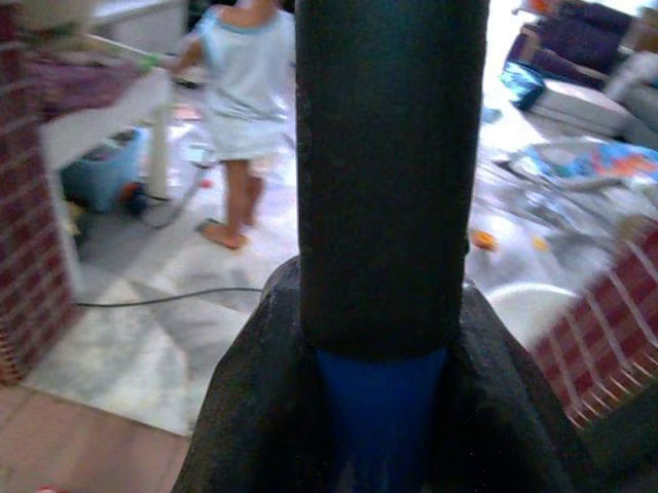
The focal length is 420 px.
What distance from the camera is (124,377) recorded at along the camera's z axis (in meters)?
0.847

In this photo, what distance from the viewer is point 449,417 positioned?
0.060m

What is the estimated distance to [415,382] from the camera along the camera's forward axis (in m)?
0.061

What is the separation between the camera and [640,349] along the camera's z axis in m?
0.520

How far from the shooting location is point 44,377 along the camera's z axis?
0.812m

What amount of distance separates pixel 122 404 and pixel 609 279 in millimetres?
878

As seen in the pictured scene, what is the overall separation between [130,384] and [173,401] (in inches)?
3.71

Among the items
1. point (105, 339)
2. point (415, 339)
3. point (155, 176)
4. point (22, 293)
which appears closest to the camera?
point (415, 339)

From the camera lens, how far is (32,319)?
758mm

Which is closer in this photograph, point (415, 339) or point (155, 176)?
point (415, 339)

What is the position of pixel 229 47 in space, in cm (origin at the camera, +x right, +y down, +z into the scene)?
(-21.0, -41.3, 88.5)

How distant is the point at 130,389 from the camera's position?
0.832 m

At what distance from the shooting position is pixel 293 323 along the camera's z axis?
0.063 m

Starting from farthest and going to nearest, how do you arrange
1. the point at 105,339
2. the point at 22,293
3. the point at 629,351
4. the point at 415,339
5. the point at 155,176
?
the point at 155,176 → the point at 105,339 → the point at 22,293 → the point at 629,351 → the point at 415,339

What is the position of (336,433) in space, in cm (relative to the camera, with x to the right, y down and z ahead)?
(0.1, 2.8, 6.1)

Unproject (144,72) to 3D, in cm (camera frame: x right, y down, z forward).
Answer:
(-42.6, -39.3, 96.2)

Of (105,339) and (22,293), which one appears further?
(105,339)

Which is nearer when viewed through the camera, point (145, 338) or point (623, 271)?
point (623, 271)

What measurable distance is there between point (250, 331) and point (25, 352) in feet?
2.992

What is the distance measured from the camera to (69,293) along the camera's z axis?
84.7cm

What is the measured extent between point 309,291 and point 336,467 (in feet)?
0.090

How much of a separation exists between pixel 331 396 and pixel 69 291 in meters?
0.949

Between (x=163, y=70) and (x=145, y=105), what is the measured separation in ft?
0.364
